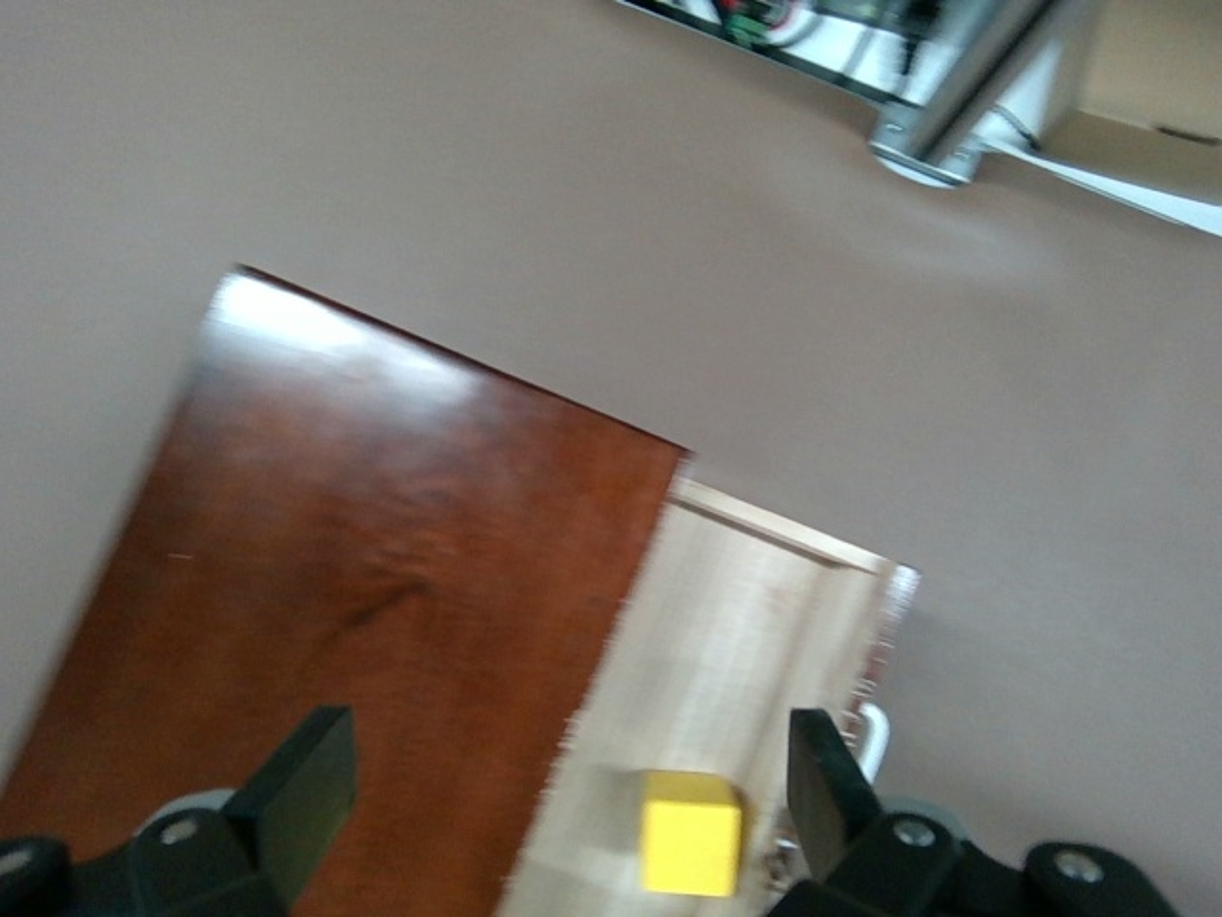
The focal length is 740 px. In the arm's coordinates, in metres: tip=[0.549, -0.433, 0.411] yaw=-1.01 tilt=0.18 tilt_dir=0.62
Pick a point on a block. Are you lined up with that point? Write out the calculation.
Block: pixel (688, 833)
Where the gripper would land: (602, 631)
Offset right in the picture ≈ 0.042 m
Offset up in the picture ≈ -0.114 m
Picture right, in the arm's axes = (cos(yaw), sin(yaw)) = (cos(-1.01), sin(-1.01)) = (0.532, -0.847)
Picture up, in the arm's axes = (-sin(yaw), cos(yaw)) = (0.847, 0.532)
Move = offset right × picture right + offset up × picture up = 0.042 × (0.532, -0.847) + (-0.114) × (0.847, 0.532) = (-0.074, -0.096) m
New position = tip + move = (0.549, -0.433) + (-0.074, -0.096) = (0.475, -0.529) m
Length of the move = √((-0.074)² + (-0.096)²) = 0.121 m
Lined up (within 0.02 m)? 0.121 ≥ 0.02, so no
